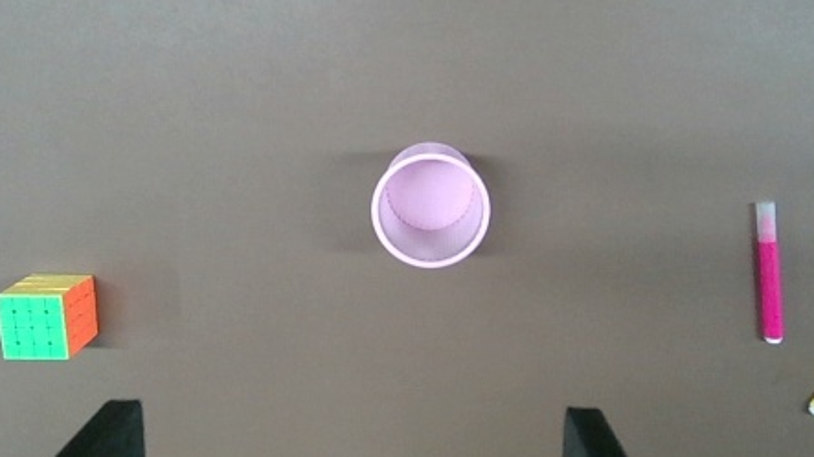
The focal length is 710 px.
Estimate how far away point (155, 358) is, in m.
0.68
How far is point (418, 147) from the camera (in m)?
0.61
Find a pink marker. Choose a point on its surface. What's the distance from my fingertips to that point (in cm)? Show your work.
Where the fingertips would meet: at (353, 451), depth ≈ 16.4 cm
Pink marker: at (767, 210), depth ≈ 62.7 cm
Ahead = object depth − fingertip depth = 62.7 − 16.4 = 46.3 cm
Right of the fingertips ≈ 33.7 cm
Down from the fingertips ≈ -3.8 cm
Straight-line distance = √(ahead² + right² + down²) = √(46.3² + 33.7² + (-3.8)²) = 57.4 cm
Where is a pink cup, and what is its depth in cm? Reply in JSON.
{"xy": [432, 202], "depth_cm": 63.1}
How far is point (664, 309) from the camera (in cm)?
65.0
